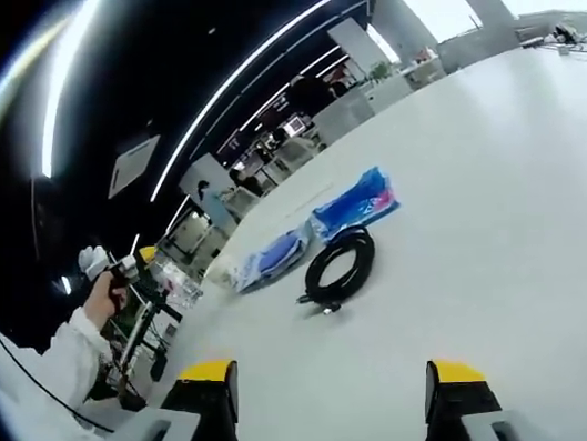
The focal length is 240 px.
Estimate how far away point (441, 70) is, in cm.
191.6
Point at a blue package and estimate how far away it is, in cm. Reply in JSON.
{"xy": [364, 203], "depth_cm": 33.3}
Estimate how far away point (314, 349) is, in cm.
22.2
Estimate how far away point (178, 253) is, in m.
4.79
